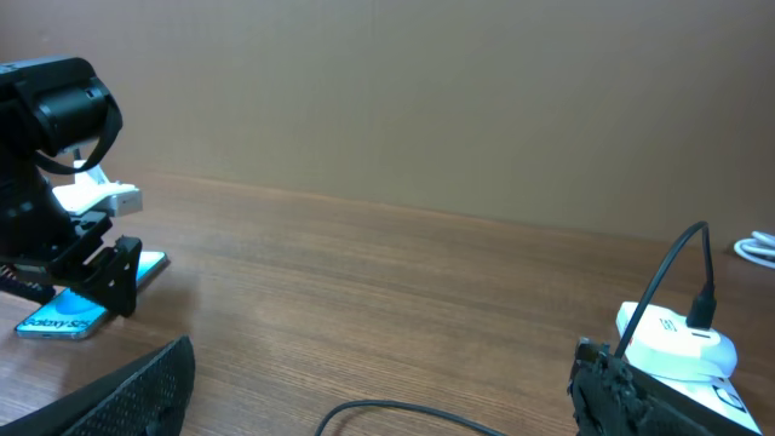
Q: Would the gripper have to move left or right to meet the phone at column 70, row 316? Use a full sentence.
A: Compared with the jaws, the phone at column 70, row 316 is off to the left.
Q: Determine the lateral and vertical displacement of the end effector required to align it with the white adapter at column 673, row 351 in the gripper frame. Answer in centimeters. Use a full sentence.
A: The in-plane displacement from the gripper axis to the white adapter at column 673, row 351 amounts to 21.4 centimeters right and 14.0 centimeters down.
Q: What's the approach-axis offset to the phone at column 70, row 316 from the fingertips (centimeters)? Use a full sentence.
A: To be level with the phone at column 70, row 316, the gripper must still advance 22.1 centimeters.
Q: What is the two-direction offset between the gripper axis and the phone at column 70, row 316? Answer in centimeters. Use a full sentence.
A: To center the phone at column 70, row 316 on the tool axis, the gripper moves 29.7 centimeters left and 16.7 centimeters down.
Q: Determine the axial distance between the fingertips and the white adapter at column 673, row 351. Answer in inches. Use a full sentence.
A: Ignoring sideways offset, the white adapter at column 673, row 351 is ahead of the fingertips along the gripper's axis by 5.9 inches.
